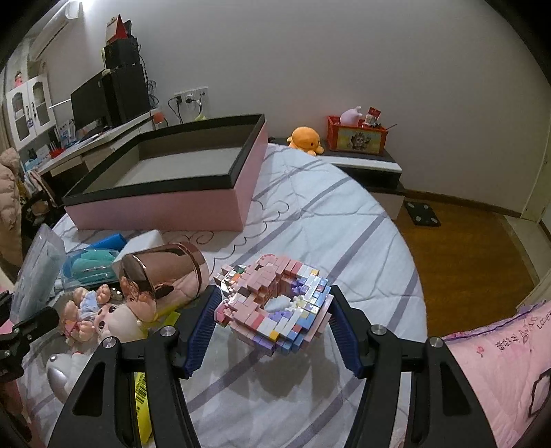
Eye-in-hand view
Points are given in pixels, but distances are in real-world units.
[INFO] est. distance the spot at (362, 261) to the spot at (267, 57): 1265 mm
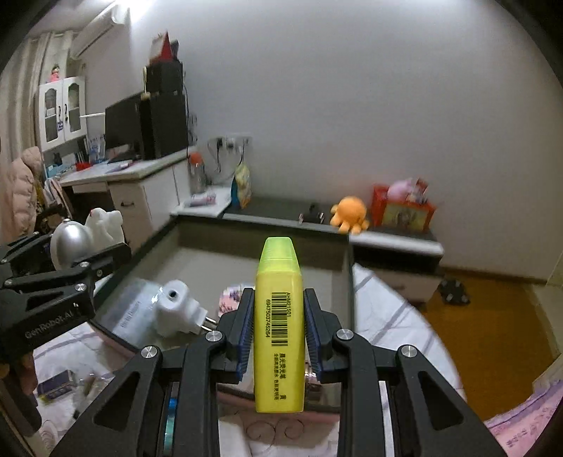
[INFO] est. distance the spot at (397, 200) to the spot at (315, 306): 1055 mm
